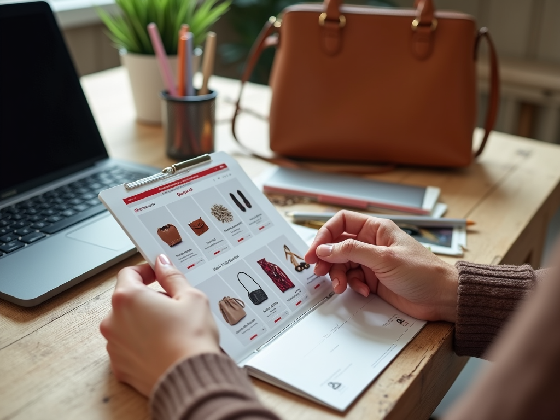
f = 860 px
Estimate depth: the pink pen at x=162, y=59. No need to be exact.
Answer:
108 cm.
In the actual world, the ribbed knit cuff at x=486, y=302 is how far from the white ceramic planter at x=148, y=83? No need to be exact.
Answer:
60 cm.
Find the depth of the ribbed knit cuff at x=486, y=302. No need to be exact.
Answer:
79 cm.
